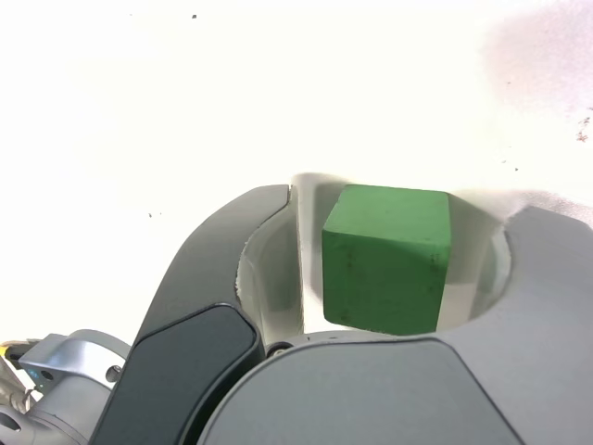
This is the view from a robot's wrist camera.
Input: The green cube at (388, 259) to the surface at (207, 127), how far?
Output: 9.6 centimetres.
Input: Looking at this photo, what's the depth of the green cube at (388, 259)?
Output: 11.0 centimetres.
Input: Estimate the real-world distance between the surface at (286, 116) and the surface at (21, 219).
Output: 20.4 centimetres.
